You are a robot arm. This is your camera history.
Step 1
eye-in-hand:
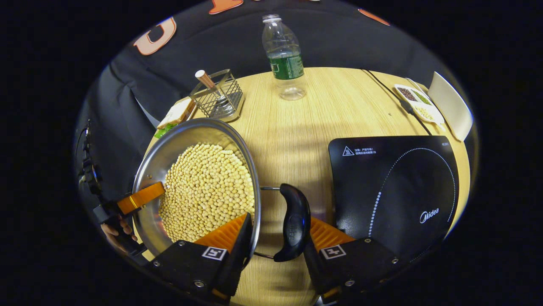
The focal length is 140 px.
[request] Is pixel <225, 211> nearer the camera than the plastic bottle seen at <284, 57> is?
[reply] Yes.
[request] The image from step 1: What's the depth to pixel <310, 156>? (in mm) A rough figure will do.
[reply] Roughly 203 mm.
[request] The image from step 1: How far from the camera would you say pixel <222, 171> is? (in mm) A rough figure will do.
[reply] Roughly 176 mm.
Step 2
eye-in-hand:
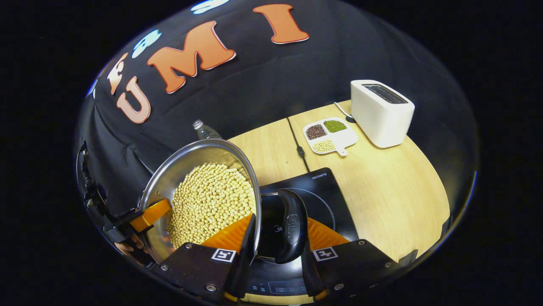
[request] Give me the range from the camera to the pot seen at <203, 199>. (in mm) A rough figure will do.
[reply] Roughly 181 mm.
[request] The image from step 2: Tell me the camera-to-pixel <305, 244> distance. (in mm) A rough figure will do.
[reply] Roughly 83 mm.
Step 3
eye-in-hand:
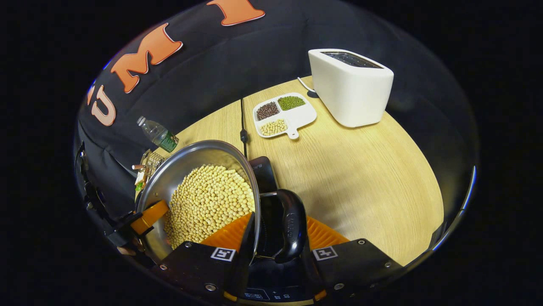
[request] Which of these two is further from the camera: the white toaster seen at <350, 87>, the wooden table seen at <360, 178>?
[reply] The wooden table.
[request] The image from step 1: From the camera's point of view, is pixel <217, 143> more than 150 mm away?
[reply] Yes.
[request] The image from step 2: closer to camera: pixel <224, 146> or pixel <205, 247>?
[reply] Pixel <205, 247>.
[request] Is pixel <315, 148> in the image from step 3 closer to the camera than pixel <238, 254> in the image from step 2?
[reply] No.
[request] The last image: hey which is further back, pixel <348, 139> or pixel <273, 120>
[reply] Pixel <273, 120>.
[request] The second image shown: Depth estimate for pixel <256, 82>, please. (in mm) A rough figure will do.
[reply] Roughly 435 mm.
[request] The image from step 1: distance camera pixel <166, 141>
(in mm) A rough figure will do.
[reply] Roughly 172 mm.
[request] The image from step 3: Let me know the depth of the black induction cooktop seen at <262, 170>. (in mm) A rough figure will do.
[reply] Roughly 218 mm.
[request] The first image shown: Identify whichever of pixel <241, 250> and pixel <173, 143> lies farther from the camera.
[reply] Pixel <173, 143>.
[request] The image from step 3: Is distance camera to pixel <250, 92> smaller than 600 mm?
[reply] Yes.
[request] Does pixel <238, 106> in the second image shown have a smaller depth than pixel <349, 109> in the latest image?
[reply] No.
